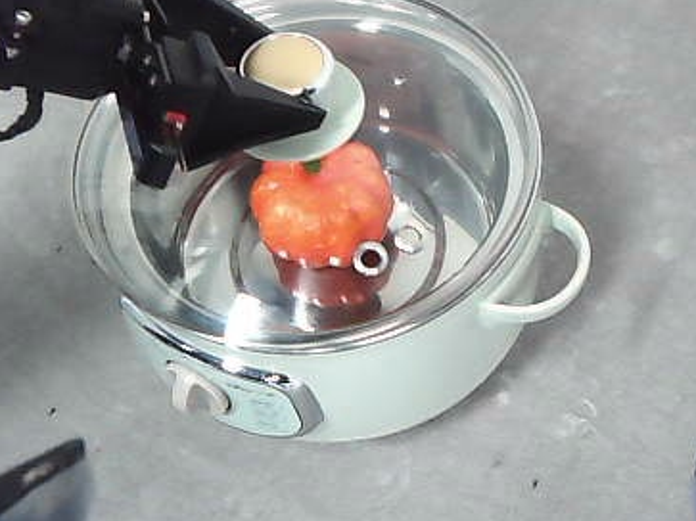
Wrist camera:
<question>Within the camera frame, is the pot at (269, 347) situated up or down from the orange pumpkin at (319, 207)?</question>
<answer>down</answer>
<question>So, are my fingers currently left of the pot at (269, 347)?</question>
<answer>no</answer>
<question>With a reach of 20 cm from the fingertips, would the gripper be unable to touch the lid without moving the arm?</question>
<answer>yes</answer>
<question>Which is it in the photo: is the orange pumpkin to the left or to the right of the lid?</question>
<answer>left</answer>
